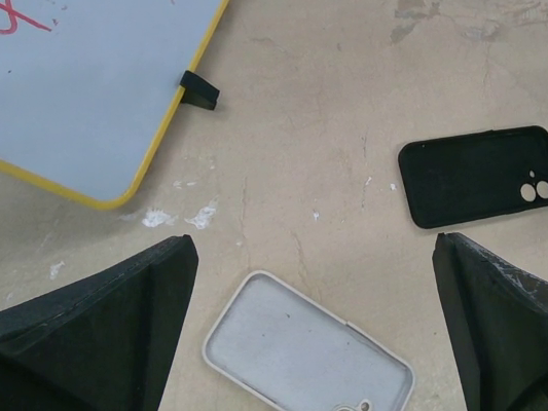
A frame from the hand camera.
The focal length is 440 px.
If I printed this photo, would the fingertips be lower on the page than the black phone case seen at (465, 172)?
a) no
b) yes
b)
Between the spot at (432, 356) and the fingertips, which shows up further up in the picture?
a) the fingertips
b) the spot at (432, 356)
a)
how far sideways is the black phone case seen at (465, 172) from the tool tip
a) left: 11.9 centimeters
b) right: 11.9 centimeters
b)
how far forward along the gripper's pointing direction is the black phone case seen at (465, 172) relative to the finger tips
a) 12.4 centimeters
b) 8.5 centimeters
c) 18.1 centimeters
c)
